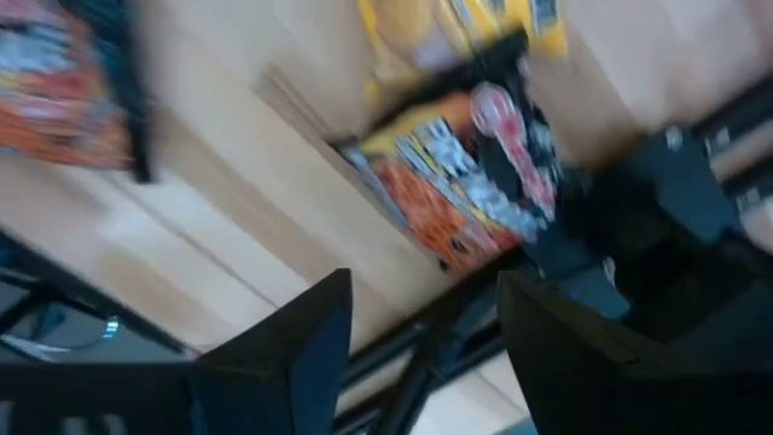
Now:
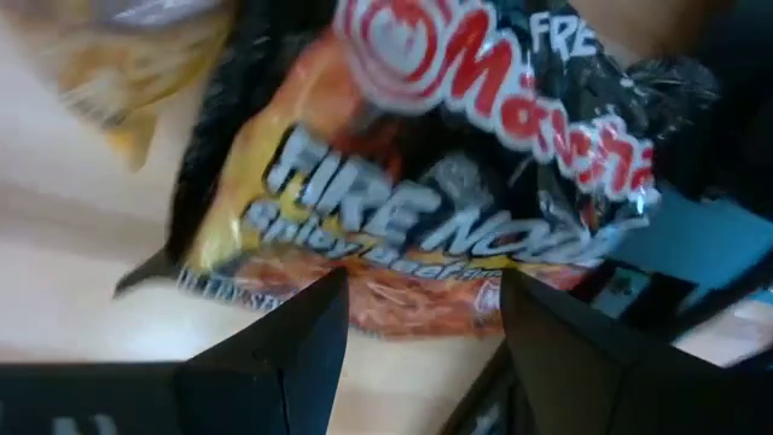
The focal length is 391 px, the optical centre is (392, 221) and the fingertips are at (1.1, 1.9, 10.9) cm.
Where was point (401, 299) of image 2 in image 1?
[430, 211]
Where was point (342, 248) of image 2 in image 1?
[426, 171]
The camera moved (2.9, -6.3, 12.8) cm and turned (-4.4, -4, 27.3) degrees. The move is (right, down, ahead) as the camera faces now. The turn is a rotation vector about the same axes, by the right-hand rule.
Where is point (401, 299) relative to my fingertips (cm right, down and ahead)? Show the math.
In image 1: (430, 211)
Lens distortion: small
Corrected for the turn = (430, 211) rotated by (4.4, 4, -27.3) degrees = (441, 159)
Parallax in y = 159 - 299 = -140 px
Pixels from centre = 159 - 221 = -62 px
Depth = (focal length * move down - pixels from centre * move ahead) / parallax = (391 * (-6.3) - (-62) * 12.8) / (-140) = (-2463.3 - (-793.6)) / (-140) = -1669.7 / (-140) = 11.9 cm
Right of the camera = (x - centre x) * depth / focal length = (401 - 392) * 11.9 / 391 = 0.3 cm
Down from the camera = (y - centre y) * depth / focal length = (299 - 221) * 11.9 / 391 = 2.4 cm
From the fingertips = (right, down, depth) - fingertips = (0.3, 2.4, 11.9) - (1.1, 1.9, 10.9) = (-0.8, 0.5, 1.0) cm
If I closed now, would that point be between the fingertips? maybe
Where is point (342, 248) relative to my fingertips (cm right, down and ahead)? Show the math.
In image 1: (426, 171)
Lens distortion: small
Corrected for the turn = (426, 171) rotated by (4.4, 4, -27.3) degrees = (419, 124)
Parallax in y = 124 - 248 = -124 px
Pixels from centre = 124 - 221 = -97 px
Depth = (focal length * move down - pixels from centre * move ahead) / parallax = (391 * (-6.3) - (-97) * 12.8) / (-124) = (-2463.3 - (-1241.6)) / (-124) = -1221.7 / (-124) = 9.9 cm
Right of the camera = (x - centre x) * depth / focal length = (342 - 392) * 9.9 / 391 = -1.3 cm
Down from the camera = (y - centre y) * depth / focal length = (248 - 221) * 9.9 / 391 = 0.7 cm
From the fingertips = (right, down, depth) - fingertips = (-1.3, 0.7, 9.9) - (1.1, 1.9, 10.9) = (-2.4, -1.2, -1.0) cm
If I closed now, would that point be between the fingertips? maybe
